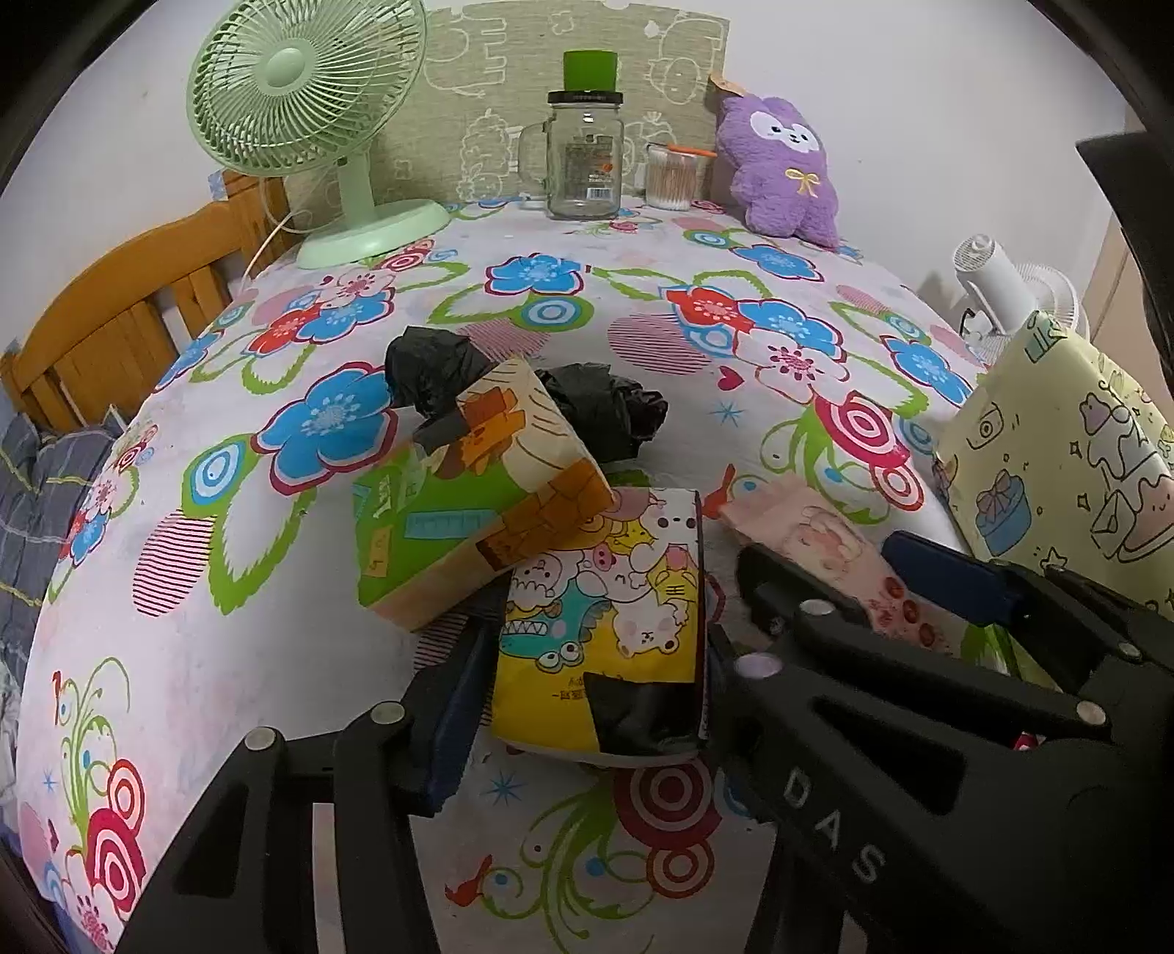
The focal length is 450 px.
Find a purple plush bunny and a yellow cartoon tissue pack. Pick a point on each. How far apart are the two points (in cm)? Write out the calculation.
Purple plush bunny: pixel (784, 190), depth ≈ 35.3 cm
Yellow cartoon tissue pack: pixel (601, 650), depth ≈ 9.9 cm
Offset across the image ≈ 42.0 cm
Depth offset = 35.3 - 9.9 = 25.4 cm
Straight-line distance = √(offset across the image² + depth offset²) = √(42.0² + 25.4²) = 49.1 cm
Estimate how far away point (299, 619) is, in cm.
12.4
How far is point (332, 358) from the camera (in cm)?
21.8
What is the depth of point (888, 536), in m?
0.139
